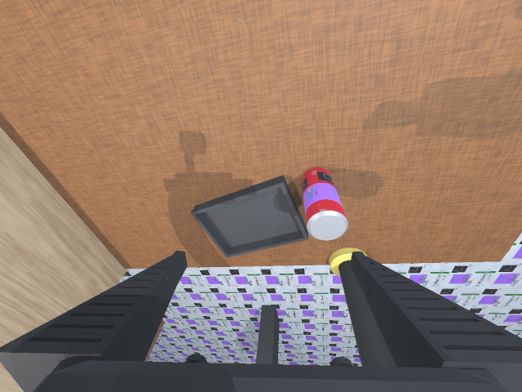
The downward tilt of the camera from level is 55°.
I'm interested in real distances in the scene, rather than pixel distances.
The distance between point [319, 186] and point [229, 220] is 23.1 cm.
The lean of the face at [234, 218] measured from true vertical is 90°.
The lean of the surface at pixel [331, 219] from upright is 88°.
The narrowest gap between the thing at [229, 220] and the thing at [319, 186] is 2.7 cm.
